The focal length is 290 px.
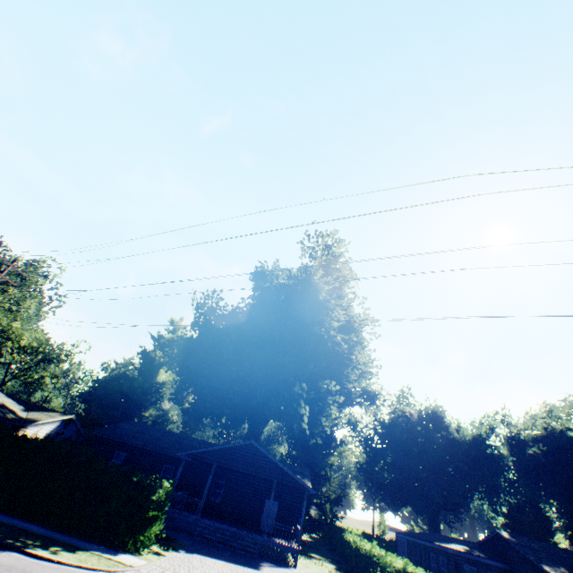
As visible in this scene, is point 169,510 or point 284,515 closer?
point 169,510

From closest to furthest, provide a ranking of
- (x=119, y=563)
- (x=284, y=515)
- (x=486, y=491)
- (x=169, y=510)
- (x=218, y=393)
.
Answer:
(x=119, y=563), (x=169, y=510), (x=284, y=515), (x=218, y=393), (x=486, y=491)

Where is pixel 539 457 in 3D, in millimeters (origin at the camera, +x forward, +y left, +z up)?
(34562, -30512, -20683)

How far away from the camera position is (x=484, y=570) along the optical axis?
25.2m

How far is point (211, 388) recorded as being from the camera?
109 feet

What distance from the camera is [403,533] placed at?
35.8 meters

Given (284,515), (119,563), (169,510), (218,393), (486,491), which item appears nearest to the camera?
(119,563)

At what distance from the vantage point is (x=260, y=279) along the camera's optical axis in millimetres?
40844

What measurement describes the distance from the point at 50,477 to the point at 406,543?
130 feet

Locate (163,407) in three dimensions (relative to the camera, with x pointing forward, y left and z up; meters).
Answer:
(59.25, 25.46, -25.09)

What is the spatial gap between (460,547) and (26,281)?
63.8 meters

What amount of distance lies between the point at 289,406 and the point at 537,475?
32604mm

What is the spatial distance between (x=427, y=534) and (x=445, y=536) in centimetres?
209

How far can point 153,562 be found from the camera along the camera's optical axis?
1239cm

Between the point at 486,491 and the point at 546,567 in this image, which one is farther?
the point at 486,491

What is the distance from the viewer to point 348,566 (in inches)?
1035

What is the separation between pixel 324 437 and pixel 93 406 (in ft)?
182

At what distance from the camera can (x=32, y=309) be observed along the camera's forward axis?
67.6m

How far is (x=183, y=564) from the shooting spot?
44.6 ft

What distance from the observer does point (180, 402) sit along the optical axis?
70.3m

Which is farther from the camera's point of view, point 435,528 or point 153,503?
point 435,528

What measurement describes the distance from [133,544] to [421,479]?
167 feet

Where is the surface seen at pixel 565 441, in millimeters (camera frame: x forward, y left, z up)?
(34375, -33462, -18638)
